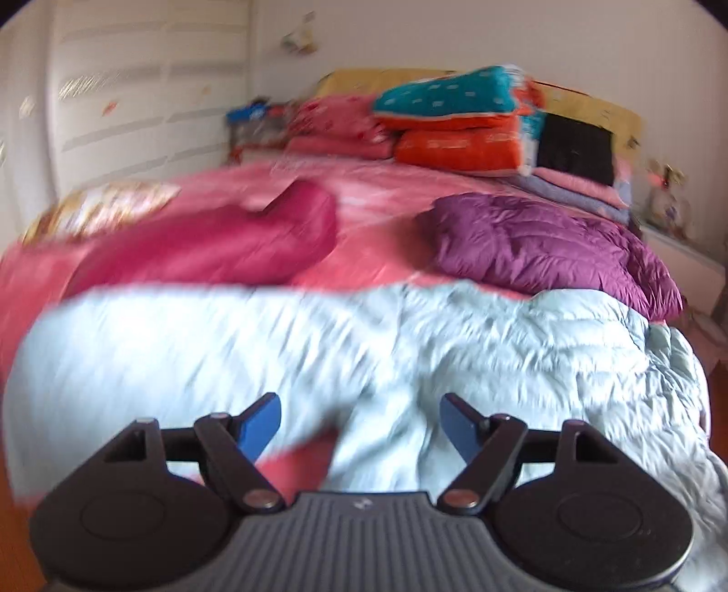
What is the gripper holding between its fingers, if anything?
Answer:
Nothing
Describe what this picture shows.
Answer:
A black two-fingered gripper with blue tips faces a bed with a pinkish-red cover, on which puffy light blue, crimson and purple garments and piles of folded bedding are lying.
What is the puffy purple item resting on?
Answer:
The puffy purple item is on the bed.
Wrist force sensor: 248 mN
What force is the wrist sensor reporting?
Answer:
248 mN
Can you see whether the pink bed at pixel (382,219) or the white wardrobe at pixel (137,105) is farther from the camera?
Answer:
the white wardrobe
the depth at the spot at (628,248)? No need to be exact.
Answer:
about 51 cm
